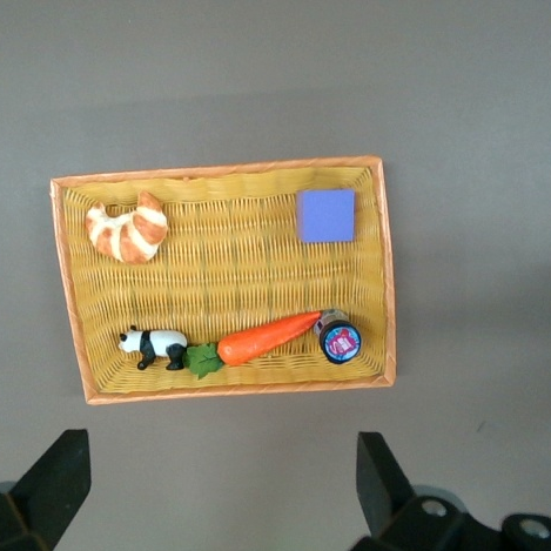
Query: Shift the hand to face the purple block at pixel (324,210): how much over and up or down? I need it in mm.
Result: right: 95, up: 118
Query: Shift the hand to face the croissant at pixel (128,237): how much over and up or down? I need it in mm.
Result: left: 140, up: 87
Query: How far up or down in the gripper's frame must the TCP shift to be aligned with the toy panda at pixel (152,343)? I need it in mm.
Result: down: 49
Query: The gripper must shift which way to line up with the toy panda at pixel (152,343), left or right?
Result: left
